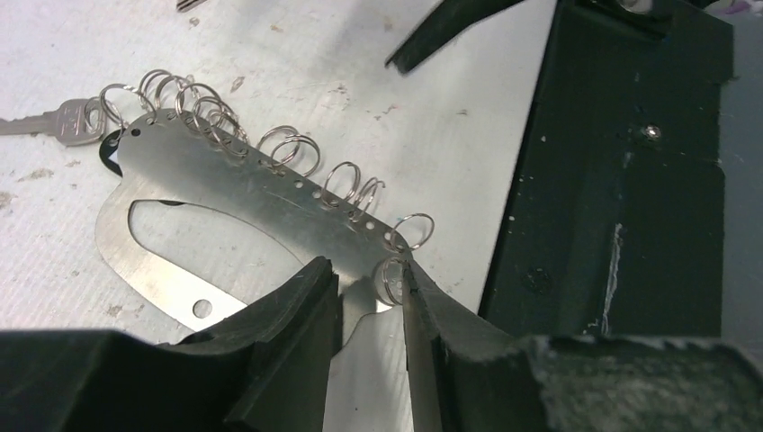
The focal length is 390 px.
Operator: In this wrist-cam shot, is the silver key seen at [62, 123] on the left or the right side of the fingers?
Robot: Left
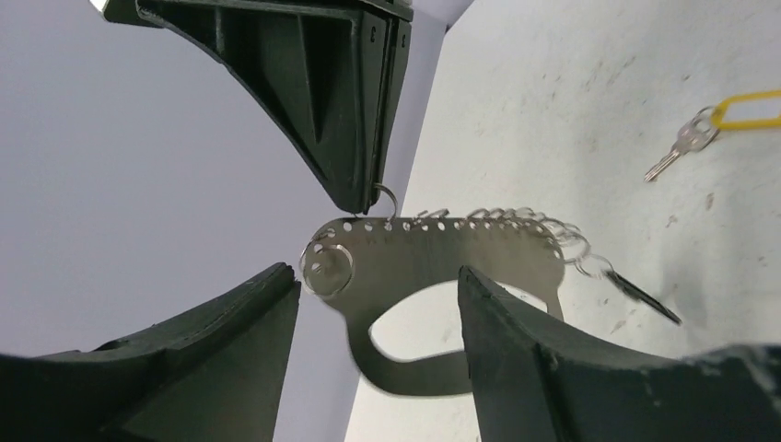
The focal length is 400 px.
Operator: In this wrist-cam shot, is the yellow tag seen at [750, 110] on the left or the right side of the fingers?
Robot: Right
